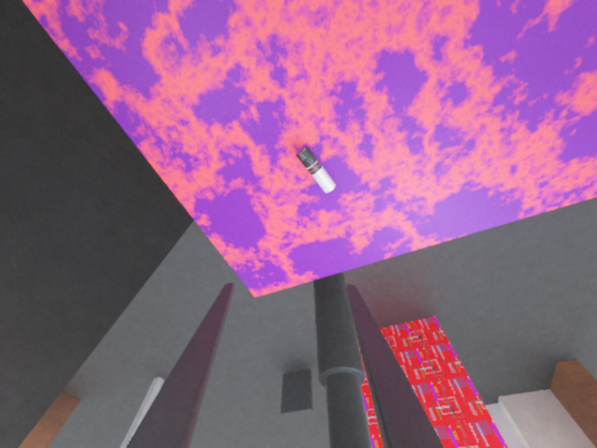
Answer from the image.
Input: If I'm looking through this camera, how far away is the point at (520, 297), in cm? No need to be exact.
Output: 124 centimetres
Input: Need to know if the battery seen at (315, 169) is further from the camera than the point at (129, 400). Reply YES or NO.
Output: NO
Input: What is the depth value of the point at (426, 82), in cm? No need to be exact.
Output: 20 centimetres
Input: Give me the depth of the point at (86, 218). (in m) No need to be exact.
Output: 0.50 metres
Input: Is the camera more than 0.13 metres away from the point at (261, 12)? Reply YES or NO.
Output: YES
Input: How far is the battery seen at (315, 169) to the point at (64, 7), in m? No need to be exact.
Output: 0.23 metres
